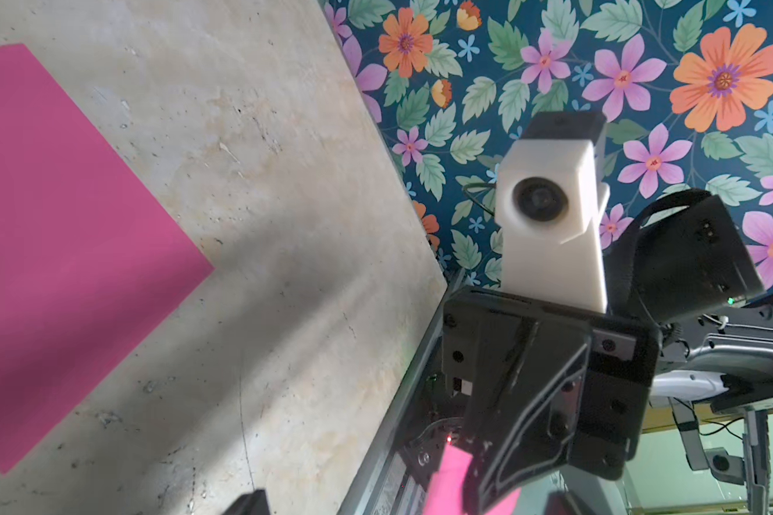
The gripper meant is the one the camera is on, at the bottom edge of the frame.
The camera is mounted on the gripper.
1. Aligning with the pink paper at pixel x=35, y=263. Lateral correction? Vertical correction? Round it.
Left 18 cm, up 1 cm.
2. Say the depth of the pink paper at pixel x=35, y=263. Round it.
About 19 cm.
